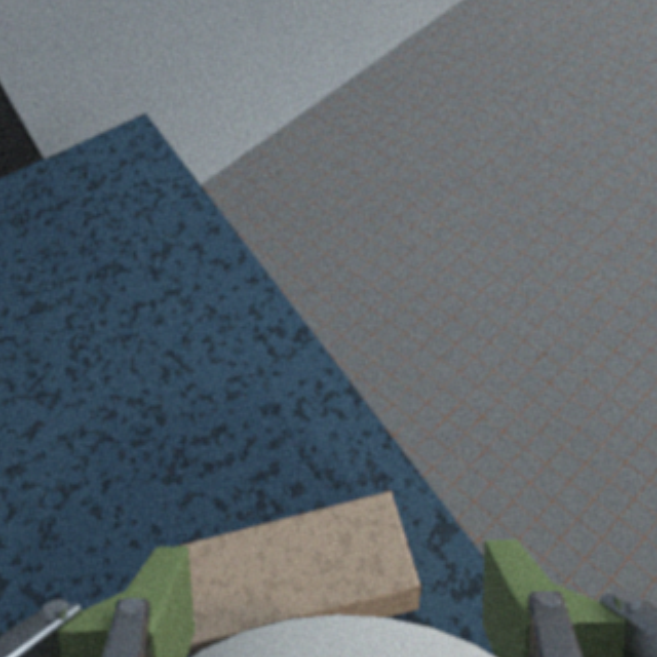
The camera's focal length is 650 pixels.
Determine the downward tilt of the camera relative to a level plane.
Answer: 54 degrees
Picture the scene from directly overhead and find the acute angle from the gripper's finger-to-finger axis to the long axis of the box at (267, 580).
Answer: 12 degrees
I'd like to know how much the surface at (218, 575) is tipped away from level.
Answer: 0 degrees
